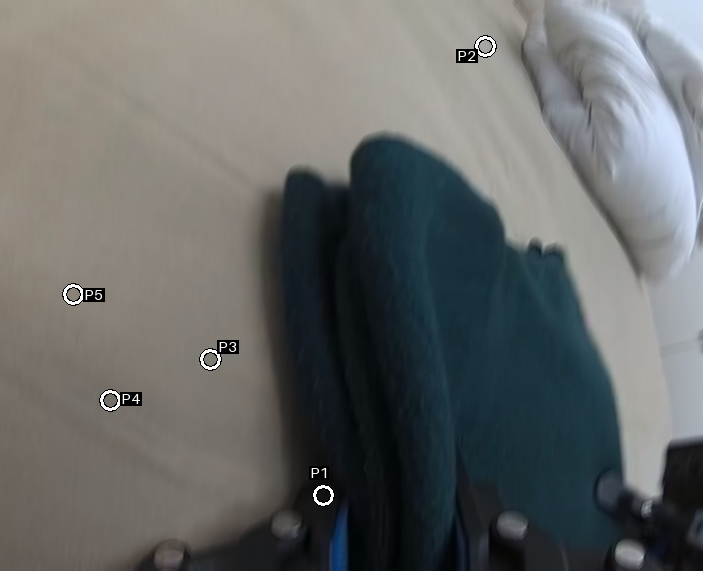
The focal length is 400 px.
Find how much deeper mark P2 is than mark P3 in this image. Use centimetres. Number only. 40.4
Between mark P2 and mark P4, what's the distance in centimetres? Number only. 62.7
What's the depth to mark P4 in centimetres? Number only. 7.3
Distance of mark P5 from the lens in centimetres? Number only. 7.5
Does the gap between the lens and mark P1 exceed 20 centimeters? no
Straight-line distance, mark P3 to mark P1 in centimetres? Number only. 4.3
